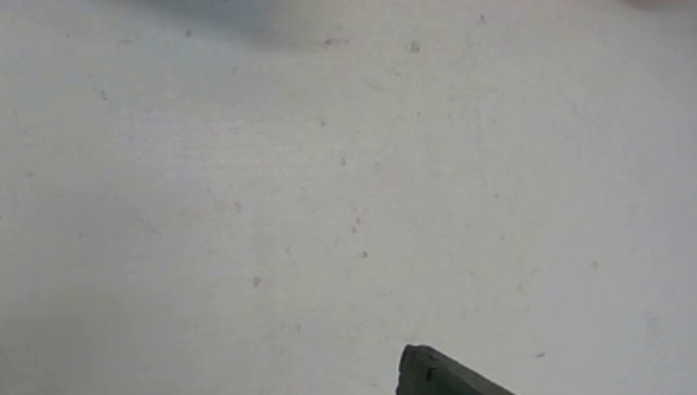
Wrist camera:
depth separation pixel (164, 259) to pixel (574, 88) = 15 cm
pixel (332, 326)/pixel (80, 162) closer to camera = Pixel (80, 162)
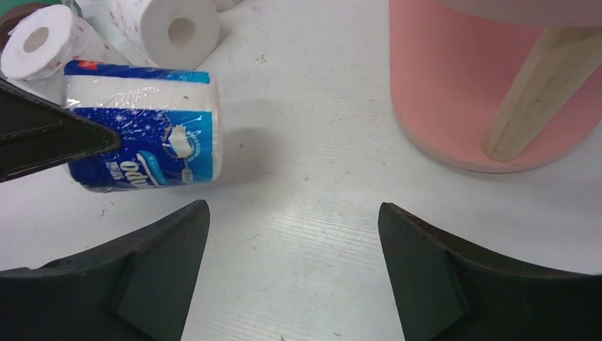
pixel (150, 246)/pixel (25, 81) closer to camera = Pixel (150, 246)
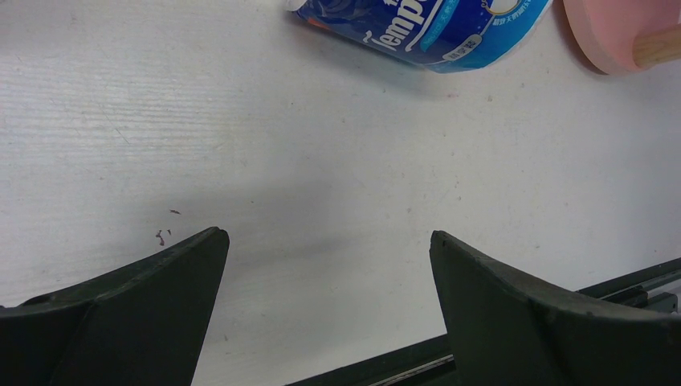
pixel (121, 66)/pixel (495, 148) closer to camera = Pixel (121, 66)
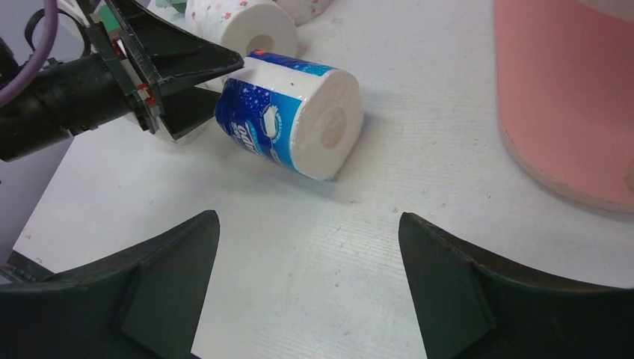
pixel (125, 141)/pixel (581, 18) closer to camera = Pixel (581, 18)
